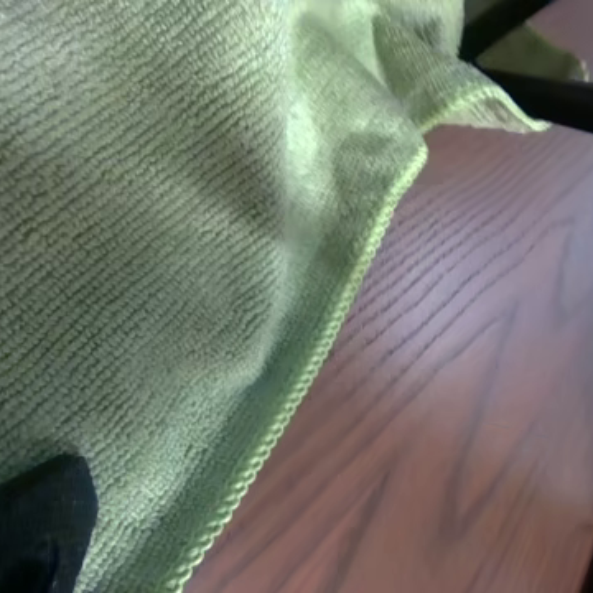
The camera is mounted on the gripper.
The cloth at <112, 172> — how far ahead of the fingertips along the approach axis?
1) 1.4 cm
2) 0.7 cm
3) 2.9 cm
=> 3
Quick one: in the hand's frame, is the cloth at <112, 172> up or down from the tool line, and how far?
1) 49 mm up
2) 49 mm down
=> 1
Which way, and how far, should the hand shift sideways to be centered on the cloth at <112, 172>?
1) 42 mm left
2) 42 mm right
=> 1
